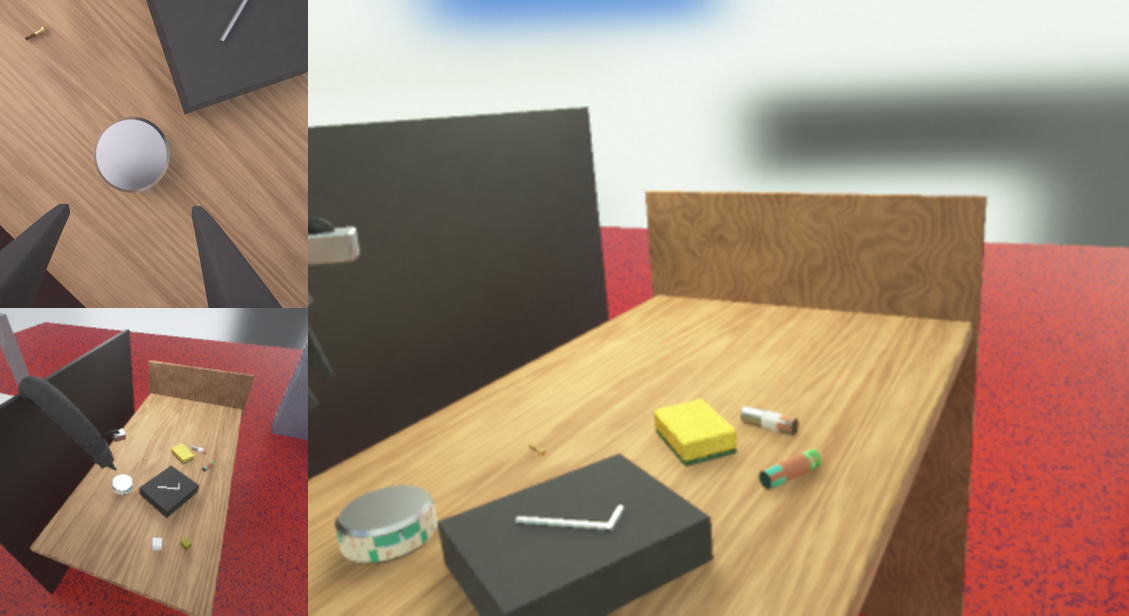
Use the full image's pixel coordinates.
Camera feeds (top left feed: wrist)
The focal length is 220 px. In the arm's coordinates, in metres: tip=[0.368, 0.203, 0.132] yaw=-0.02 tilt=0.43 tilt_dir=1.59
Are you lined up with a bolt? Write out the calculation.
Bolt: at (36, 33)
Going straight down, the gripper lands at: (143, 178)
Gap right in the image ≈ -0.135 m
Gap up in the image ≈ 0.170 m
Image right, in the arm's axes = (cos(yaw), sin(yaw)) = (cos(-0.02), sin(-0.02)) = (1.000, -0.020)
Image up, in the arm's axes = (-sin(yaw), cos(yaw)) = (0.020, 1.000)
Move = gap right × image right + gap up × image up = -0.135 × (1.000, -0.020) + 0.170 × (0.020, 1.000) = (-0.132, 0.173) m
Goal = tip + move = (0.368, 0.203) + (-0.132, 0.173) = (0.236, 0.376) m
Length of the move = √((-0.132)² + 0.173²) = 0.218 m
Lined up (within 0.02 m)? 0.218 ≥ 0.02, so no
